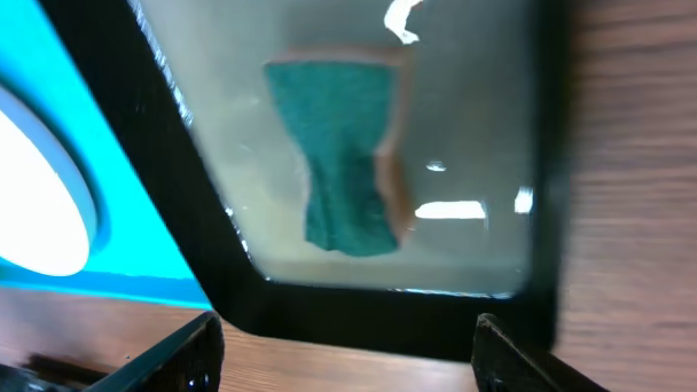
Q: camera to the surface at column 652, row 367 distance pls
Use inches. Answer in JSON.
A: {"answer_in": 7.9}
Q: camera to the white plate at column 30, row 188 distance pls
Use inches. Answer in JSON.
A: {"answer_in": 11.1}
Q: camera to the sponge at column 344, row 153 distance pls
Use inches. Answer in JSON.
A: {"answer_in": 7.2}
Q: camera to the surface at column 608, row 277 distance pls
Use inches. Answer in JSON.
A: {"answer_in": 7.1}
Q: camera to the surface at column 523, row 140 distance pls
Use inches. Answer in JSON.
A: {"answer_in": 6.1}
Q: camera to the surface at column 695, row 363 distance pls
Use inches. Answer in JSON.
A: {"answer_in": 7.6}
